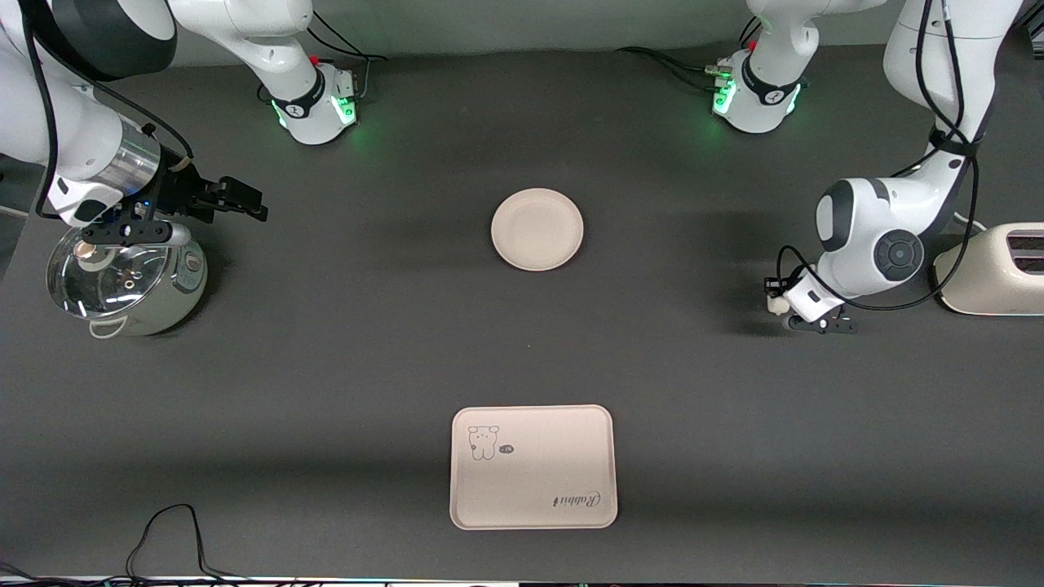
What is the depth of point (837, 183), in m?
0.79
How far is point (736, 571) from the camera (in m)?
0.92
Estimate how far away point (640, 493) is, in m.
0.97
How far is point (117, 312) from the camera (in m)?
1.00
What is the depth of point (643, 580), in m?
0.92
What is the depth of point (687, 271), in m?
1.11
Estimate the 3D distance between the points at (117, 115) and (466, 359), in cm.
68.2
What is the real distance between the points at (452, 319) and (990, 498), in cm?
103.2
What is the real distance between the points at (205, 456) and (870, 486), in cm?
123.5
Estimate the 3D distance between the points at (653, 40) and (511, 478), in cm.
108.0
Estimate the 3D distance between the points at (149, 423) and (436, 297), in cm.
61.4
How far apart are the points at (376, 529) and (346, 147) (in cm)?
84.4
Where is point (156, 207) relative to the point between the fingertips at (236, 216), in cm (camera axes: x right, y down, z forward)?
-2.6, 0.8, -13.2
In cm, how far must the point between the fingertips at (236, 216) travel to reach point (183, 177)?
13.9
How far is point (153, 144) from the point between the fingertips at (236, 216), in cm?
18.6
